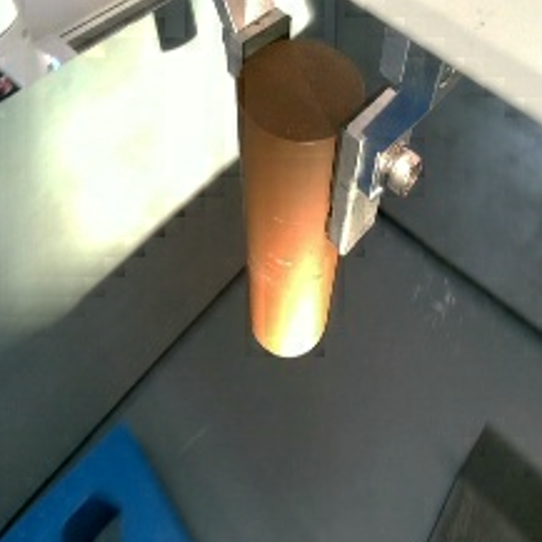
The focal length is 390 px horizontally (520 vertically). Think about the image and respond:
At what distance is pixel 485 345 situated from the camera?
380mm

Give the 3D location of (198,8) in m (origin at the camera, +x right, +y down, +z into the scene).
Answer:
(-0.068, -0.186, 0.365)

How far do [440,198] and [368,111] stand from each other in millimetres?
352

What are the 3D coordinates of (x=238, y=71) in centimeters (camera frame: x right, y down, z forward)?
(-1.1, -5.0, 12.8)

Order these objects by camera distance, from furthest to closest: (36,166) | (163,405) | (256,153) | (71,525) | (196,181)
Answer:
(196,181)
(163,405)
(36,166)
(71,525)
(256,153)

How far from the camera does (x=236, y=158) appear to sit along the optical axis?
41.0 cm

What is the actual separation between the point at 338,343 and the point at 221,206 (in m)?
0.158

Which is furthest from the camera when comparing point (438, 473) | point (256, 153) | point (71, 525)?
point (438, 473)

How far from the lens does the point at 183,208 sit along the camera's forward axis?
0.381m

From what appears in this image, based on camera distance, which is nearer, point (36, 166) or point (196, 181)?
point (36, 166)

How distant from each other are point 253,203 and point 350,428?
0.260 meters

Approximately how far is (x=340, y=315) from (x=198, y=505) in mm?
188

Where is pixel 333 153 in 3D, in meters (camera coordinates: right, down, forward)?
(0.018, -0.025, 0.112)

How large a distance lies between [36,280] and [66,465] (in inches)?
4.77

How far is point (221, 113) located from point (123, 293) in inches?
6.39

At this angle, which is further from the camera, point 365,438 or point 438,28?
point 365,438

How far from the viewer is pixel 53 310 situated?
1.062ft

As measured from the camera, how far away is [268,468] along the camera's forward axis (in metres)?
0.334

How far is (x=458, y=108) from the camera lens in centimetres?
41.0

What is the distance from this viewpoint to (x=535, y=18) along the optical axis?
6.1 cm

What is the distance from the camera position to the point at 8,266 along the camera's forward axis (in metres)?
0.303

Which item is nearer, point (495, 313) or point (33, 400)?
point (33, 400)

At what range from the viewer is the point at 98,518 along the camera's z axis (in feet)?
0.978
